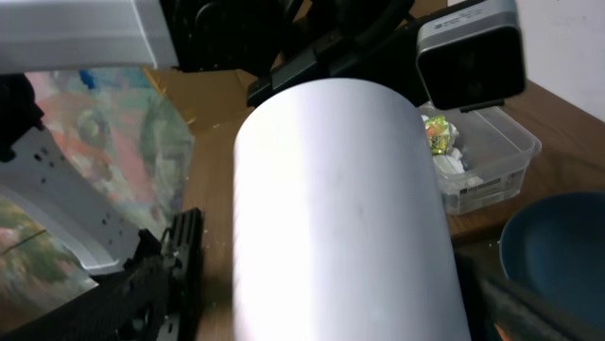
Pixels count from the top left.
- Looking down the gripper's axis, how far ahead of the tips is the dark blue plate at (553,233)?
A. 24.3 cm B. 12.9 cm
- A
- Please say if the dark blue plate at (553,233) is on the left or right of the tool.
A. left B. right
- B
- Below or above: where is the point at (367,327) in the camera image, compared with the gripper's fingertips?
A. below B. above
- A
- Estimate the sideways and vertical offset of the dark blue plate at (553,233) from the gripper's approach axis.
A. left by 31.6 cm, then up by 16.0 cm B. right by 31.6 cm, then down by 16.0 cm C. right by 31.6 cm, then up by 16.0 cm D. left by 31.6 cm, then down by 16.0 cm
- B
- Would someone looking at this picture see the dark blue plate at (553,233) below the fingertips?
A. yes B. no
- B
